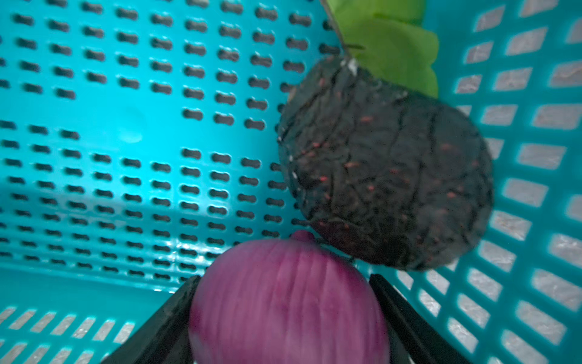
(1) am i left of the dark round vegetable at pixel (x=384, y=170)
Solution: Yes.
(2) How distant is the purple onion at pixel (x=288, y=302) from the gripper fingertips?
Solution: My estimate: 3.7 cm.
